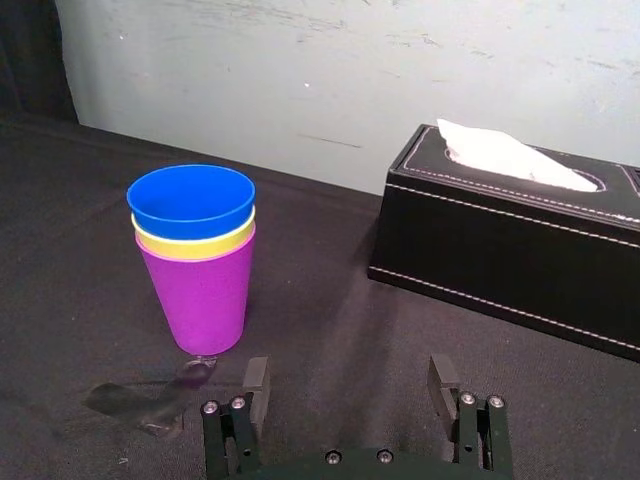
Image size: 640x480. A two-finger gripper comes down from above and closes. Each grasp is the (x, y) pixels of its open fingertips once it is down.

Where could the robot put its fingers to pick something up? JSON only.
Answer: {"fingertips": [[114, 245], [273, 230]]}

